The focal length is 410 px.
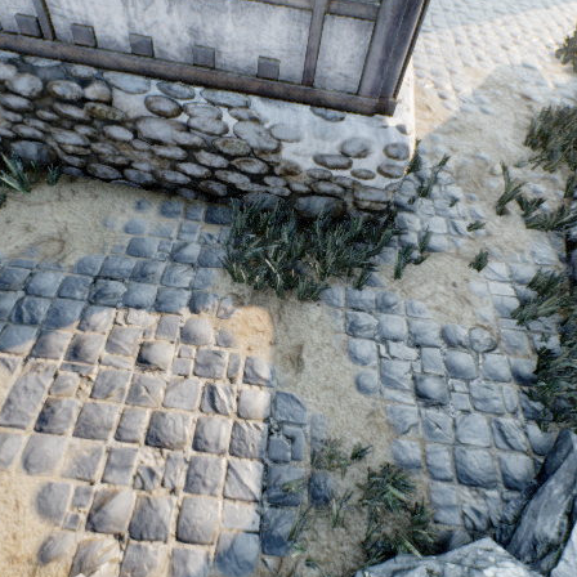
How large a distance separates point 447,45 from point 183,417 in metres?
6.77

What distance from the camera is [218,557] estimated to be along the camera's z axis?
7.26ft

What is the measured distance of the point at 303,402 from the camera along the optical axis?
111 inches

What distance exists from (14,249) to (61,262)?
42 centimetres

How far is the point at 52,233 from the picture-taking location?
136 inches

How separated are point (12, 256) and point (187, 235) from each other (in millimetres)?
1415

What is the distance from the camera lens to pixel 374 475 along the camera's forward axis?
248 cm

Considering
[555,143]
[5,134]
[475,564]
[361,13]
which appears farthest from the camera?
[555,143]

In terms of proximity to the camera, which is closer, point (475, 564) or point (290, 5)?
point (475, 564)

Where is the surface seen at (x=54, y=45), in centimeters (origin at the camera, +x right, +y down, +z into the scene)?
(-179, -184, 313)

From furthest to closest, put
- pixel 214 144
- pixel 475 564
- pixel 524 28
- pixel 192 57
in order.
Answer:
pixel 524 28 > pixel 214 144 > pixel 192 57 > pixel 475 564

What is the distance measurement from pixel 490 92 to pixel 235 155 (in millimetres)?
4239

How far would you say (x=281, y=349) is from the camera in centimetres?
305

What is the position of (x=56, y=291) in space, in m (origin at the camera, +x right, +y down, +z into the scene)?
(-1.81, 0.03, 3.11)

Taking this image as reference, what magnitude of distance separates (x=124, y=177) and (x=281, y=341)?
2.19 m

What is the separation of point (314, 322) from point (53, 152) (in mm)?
2843

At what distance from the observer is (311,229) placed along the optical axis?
3.84 metres

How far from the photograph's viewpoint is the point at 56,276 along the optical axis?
3195 millimetres

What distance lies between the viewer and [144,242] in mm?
3512

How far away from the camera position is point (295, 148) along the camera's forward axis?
3334 millimetres

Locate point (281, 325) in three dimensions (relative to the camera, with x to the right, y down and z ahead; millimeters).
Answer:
(-62, 289, 3177)

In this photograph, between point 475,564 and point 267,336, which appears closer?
point 475,564

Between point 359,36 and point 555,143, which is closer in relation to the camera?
point 359,36
